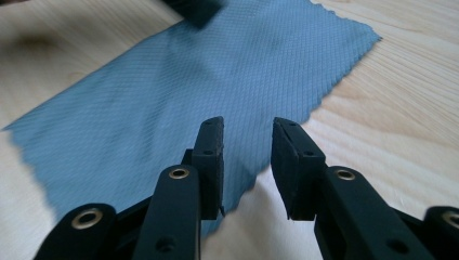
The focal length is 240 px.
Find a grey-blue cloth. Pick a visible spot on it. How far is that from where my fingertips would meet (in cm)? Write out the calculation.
Where the fingertips would meet: pixel (247, 143), depth ≈ 11.2 cm
Grey-blue cloth: pixel (250, 70), depth ≈ 16.6 cm
Forward = object depth - fingertip depth = 16.6 - 11.2 = 5.4 cm
Right of the fingertips ≈ 0.6 cm
Down from the fingertips ≈ -4.8 cm
Total distance = √(forward² + right² + down²) = √(5.4² + 0.6² + (-4.8)²) = 7.2 cm
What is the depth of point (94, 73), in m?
0.164
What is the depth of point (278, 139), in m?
0.094
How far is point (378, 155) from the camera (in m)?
0.131
